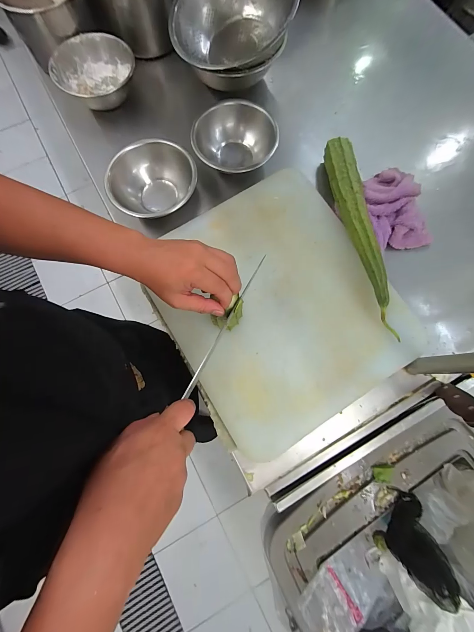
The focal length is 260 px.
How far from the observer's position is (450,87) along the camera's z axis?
64.6cm

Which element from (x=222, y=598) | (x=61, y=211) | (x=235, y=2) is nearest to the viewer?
(x=61, y=211)

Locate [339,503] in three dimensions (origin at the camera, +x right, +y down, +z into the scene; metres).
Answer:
(0.191, 0.348, 0.489)

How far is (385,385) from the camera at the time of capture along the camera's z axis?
16.95 inches

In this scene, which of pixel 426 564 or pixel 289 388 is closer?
pixel 289 388

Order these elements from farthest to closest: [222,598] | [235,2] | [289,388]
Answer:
[222,598]
[235,2]
[289,388]

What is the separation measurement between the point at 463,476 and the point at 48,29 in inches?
44.83

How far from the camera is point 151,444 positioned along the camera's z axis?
8.44 inches

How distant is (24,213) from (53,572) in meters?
0.305

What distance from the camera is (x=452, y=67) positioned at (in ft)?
2.104

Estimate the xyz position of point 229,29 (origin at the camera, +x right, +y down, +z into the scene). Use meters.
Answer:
(-0.015, -0.591, 0.542)

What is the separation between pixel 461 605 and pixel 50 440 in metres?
0.707

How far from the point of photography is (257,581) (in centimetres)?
109.3

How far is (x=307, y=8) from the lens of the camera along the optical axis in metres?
0.616

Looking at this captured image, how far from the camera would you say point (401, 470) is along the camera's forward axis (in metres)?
0.495

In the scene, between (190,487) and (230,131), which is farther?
(190,487)

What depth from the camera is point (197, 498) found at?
114.5cm

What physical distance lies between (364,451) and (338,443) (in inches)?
1.73

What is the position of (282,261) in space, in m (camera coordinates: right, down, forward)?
(0.078, -0.093, 0.450)

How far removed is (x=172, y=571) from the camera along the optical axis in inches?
43.82

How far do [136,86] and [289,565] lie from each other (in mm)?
1015

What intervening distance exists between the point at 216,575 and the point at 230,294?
137.4 centimetres
